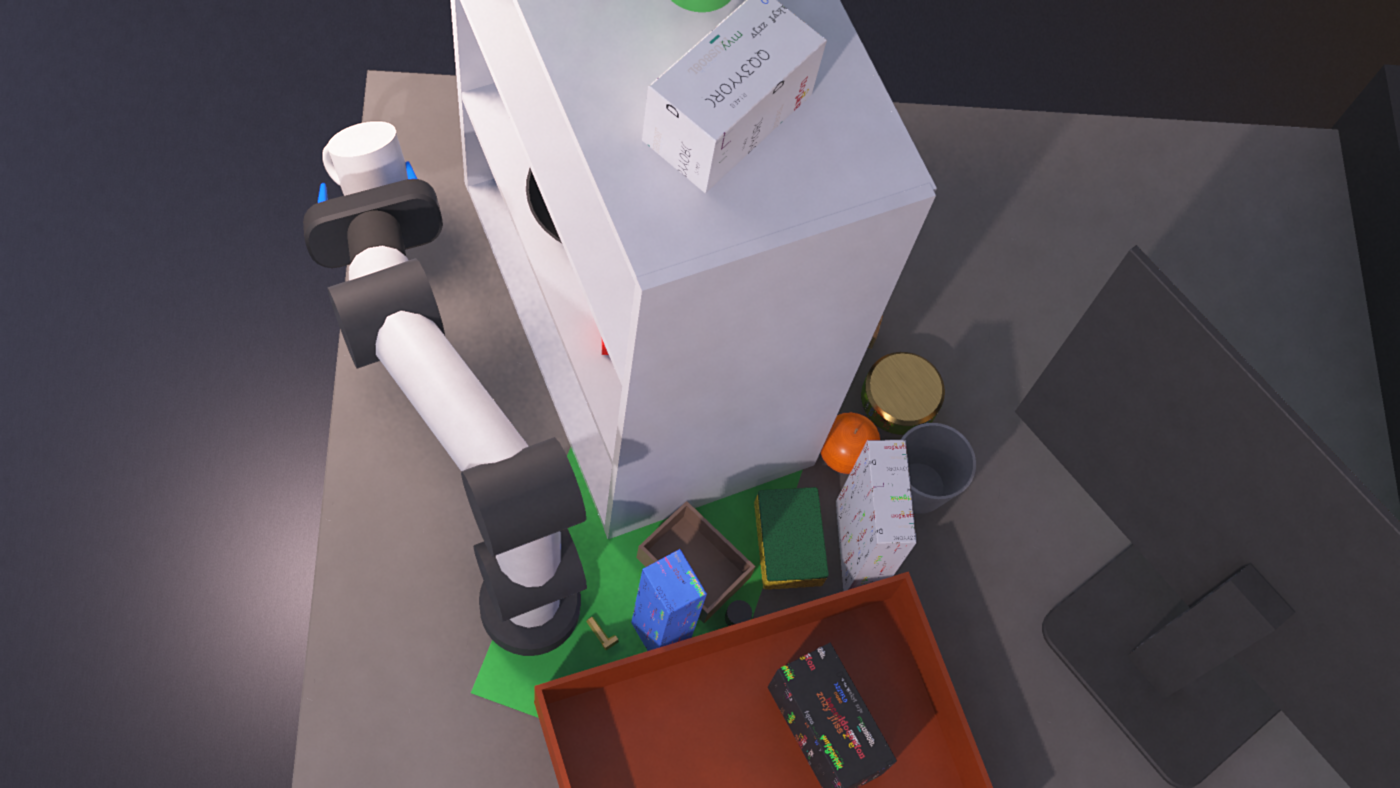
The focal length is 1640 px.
The picture puts the box at 830,720 at a depth of 1.5 metres.
The picture puts point 734,752 at a depth of 1.6 metres.
The picture puts point 1150,638 at a depth of 1.6 metres.
